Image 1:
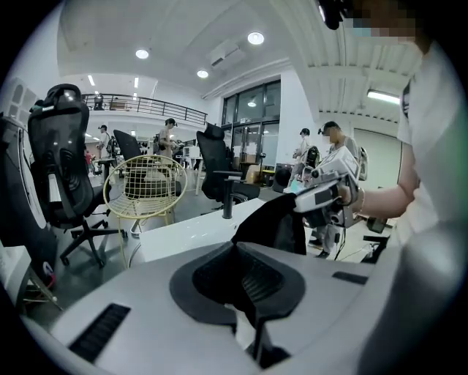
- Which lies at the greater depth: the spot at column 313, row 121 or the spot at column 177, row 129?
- the spot at column 177, row 129
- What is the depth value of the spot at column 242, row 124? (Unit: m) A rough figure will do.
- 4.9 m
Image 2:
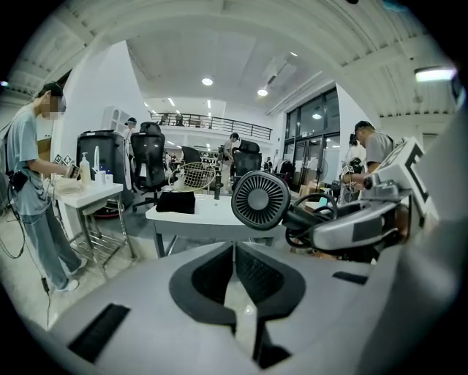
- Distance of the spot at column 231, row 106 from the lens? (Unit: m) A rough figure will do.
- 5.7 m
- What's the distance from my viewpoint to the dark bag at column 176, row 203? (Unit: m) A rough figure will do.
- 0.6 m
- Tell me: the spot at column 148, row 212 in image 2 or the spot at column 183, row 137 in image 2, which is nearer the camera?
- the spot at column 148, row 212 in image 2
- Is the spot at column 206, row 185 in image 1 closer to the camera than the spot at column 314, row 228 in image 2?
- no
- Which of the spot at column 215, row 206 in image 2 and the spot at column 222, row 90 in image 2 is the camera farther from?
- the spot at column 222, row 90 in image 2
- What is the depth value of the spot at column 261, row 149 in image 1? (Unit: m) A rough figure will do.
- 4.5 m
